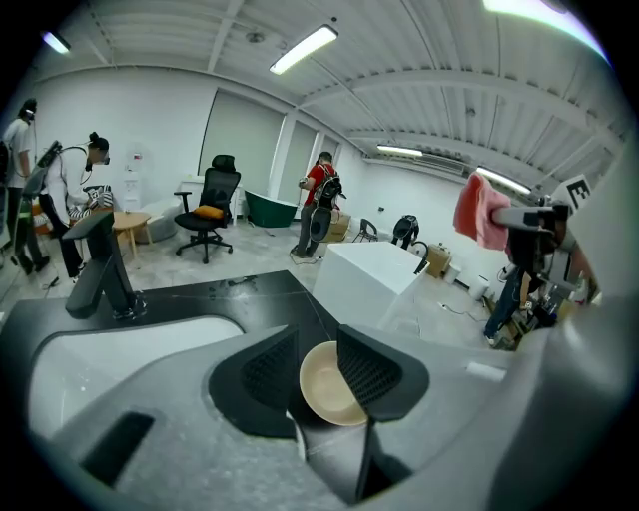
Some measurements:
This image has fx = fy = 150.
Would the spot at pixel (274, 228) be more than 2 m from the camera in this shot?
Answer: Yes
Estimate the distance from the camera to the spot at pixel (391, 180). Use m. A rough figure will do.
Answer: 4.3 m
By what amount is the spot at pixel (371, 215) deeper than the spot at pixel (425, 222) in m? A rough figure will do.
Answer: 1.2 m
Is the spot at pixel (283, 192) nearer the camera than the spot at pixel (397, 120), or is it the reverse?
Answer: The spot at pixel (397, 120)
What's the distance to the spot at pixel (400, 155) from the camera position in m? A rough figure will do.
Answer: 3.7 m
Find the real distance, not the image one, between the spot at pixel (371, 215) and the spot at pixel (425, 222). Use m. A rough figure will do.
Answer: 1.8 m
